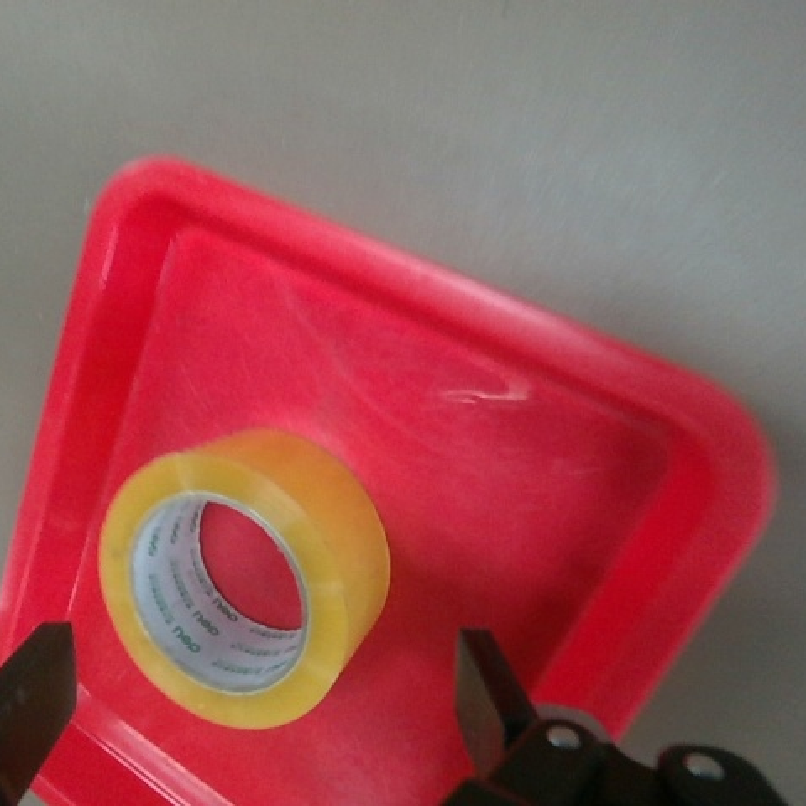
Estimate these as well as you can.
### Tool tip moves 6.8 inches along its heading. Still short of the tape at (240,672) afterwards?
no

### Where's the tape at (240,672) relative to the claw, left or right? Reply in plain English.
Going by the photo, left.

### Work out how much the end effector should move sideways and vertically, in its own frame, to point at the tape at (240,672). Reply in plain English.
Shift 0.7 inches left and 2.4 inches down.

